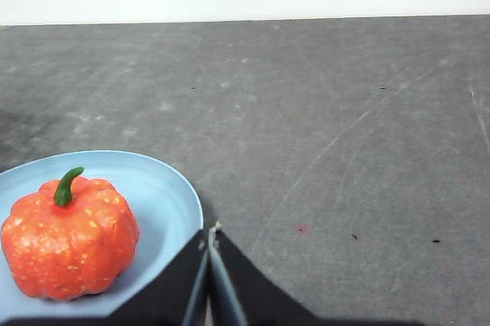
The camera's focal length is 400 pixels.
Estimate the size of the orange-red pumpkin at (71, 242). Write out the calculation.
Real size ≈ 7.9 cm
Edge pixels: (47, 181), (92, 293)
Size in pixels = √((92 − 47)² + (293 − 181)²) = 121 px
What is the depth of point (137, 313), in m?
0.078
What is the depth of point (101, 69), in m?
0.573
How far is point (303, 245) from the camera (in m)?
0.282
